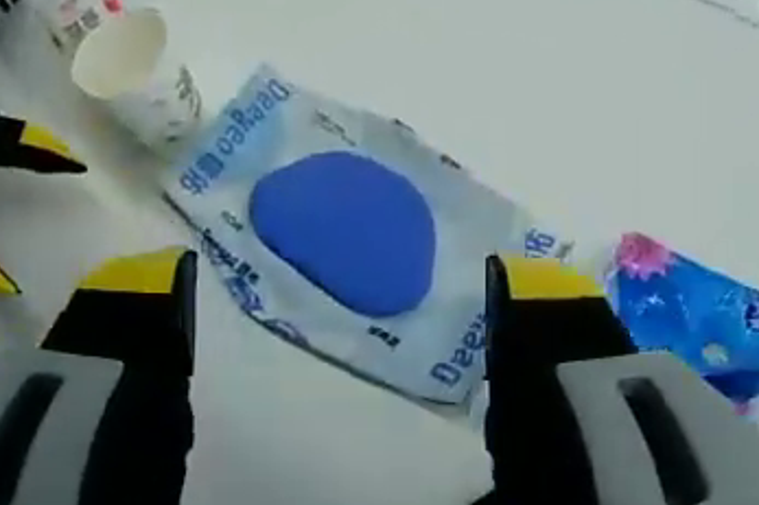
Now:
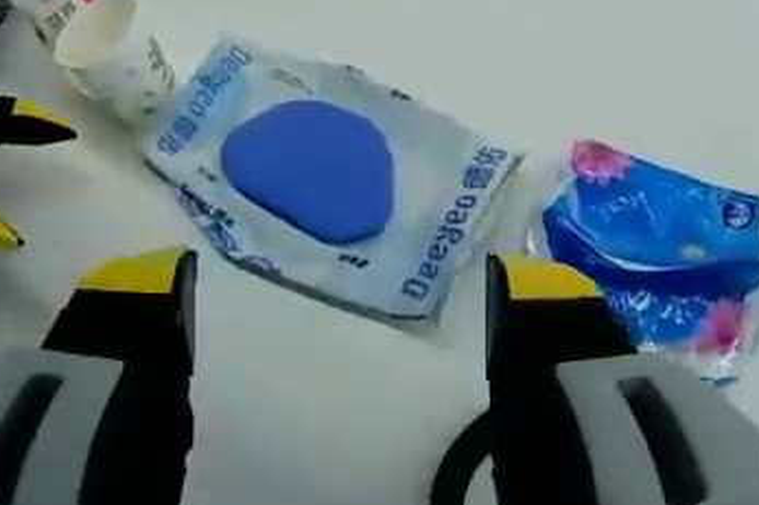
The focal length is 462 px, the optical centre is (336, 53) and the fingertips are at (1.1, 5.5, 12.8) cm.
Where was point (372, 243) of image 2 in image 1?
[405, 320]
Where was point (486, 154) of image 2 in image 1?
[534, 238]
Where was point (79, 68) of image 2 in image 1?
[100, 97]
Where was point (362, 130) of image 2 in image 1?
[403, 193]
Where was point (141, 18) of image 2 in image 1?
[171, 49]
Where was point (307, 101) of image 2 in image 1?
[347, 154]
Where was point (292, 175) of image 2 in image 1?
[324, 235]
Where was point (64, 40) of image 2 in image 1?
[83, 55]
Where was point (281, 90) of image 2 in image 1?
[319, 138]
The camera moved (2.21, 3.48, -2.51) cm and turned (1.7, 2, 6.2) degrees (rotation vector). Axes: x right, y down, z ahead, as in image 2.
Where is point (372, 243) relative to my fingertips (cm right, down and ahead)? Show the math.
In image 1: (405, 320)
Lens distortion: too large to triangulate
Estimated depth ≈ 21.2 cm
Right of the camera ≈ 1.8 cm
Down from the camera ≈ 9.3 cm
From the fingertips = (right, down, depth) − fingertips = (1.8, 9.3, 21.2) − (1.1, 5.5, 12.8) = (0.7, 3.8, 8.4) cm
Would the fingertips close on that exact spot? no
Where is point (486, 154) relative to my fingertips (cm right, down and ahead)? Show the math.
In image 1: (534, 238)
Lens distortion: too large to triangulate
Estimated depth ≈ 22.4 cm
Right of the camera ≈ 7.7 cm
Down from the camera ≈ 5.1 cm
From the fingertips = (right, down, depth) − fingertips = (7.7, 5.1, 22.4) − (1.1, 5.5, 12.8) = (6.6, -0.4, 9.6) cm
Would the fingertips close on that exact spot? no
